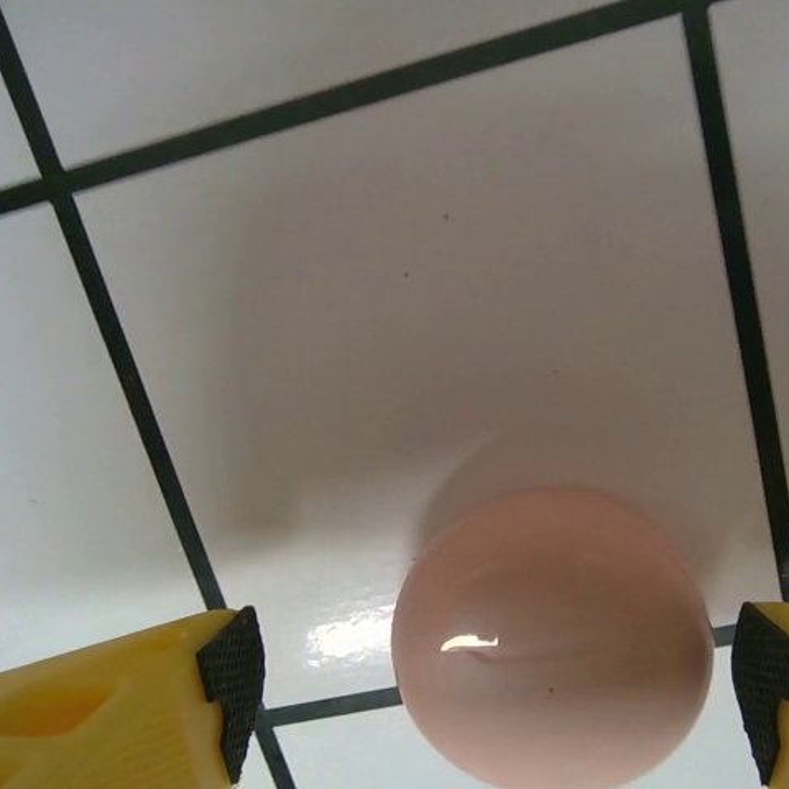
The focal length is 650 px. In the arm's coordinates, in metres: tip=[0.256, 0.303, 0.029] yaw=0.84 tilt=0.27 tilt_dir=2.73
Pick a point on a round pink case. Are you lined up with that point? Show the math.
Round pink case: at (551, 633)
Where the gripper would land: (498, 618)
Error right in the image ≈ 0.008 m
Error up in the image ≈ -0.002 m
Image right, in the arm's axes = (cos(yaw), sin(yaw)) = (cos(0.84), sin(0.84)) = (0.667, 0.745)
Image up, in the arm's axes = (-sin(yaw), cos(yaw)) = (-0.745, 0.667)
Move = error right × image right + error up × image up = 0.008 × (0.667, 0.745) + (-0.002) × (-0.745, 0.667) = (0.007, 0.005) m
Goal = tip + move = (0.256, 0.303) + (0.007, 0.005) = (0.263, 0.308) m
Length of the move = √(0.007² + 0.005²) = 0.009 m
Lined up (within 0.02 m)? 0.009 < 0.02, so yes
